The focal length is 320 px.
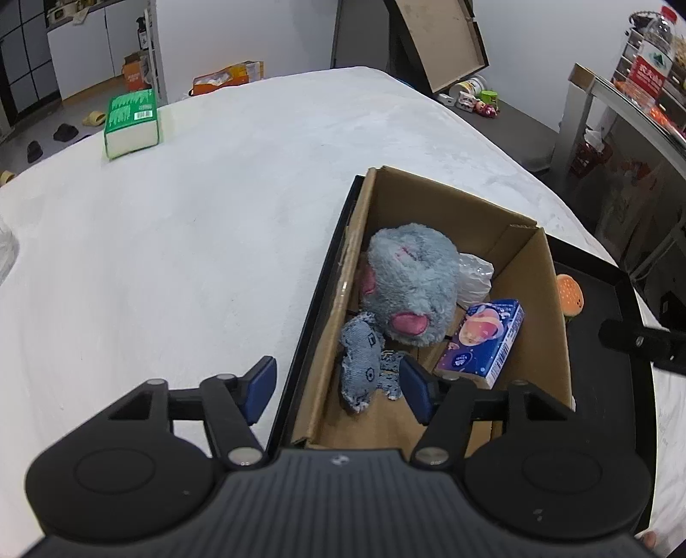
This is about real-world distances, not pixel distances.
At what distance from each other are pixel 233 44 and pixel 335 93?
1.051m

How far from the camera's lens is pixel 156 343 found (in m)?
0.239

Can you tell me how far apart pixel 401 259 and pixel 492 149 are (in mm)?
415

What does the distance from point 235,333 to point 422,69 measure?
725 millimetres

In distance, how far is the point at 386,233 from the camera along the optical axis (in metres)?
0.248

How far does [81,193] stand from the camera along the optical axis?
35.0 centimetres

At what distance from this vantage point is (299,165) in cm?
39.8

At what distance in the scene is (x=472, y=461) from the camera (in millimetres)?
55

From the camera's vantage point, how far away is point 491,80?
0.811m

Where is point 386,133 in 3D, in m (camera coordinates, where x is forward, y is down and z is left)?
(0.470, -0.246, -0.080)

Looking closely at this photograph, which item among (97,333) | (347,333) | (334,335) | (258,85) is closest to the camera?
(334,335)

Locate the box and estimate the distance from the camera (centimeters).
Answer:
(549,301), 19.5 centimeters

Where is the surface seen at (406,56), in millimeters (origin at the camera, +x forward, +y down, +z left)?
(620, -558, -168)

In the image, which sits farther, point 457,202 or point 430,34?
point 430,34

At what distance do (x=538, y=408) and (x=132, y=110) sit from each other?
61.0cm

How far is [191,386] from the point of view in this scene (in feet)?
0.728

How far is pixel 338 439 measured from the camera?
0.673ft

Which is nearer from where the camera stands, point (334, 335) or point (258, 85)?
point (334, 335)
